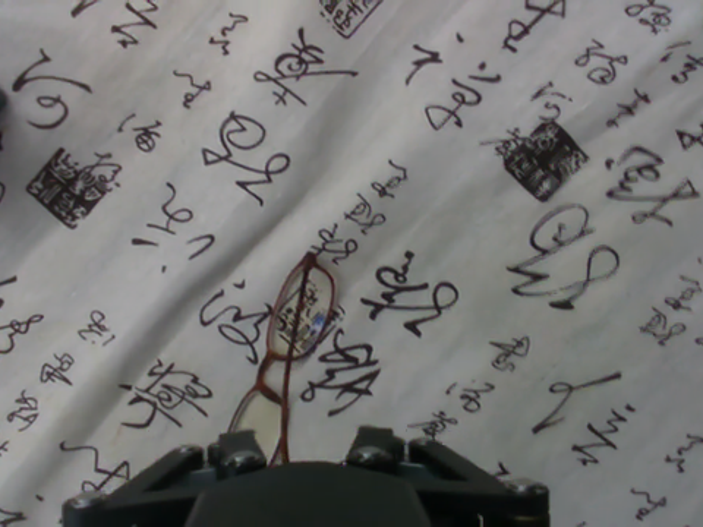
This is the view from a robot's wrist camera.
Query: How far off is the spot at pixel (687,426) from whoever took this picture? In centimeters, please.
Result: 33.4 cm.
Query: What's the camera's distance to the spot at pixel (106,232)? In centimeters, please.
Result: 32.3 cm.
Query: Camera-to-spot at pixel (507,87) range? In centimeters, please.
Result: 31.4 cm.
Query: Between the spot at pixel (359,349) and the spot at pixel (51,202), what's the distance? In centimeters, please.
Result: 16.9 cm.
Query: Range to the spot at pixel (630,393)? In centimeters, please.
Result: 33.2 cm.
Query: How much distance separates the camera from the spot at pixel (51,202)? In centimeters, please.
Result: 32.1 cm.
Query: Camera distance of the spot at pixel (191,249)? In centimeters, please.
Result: 32.1 cm.
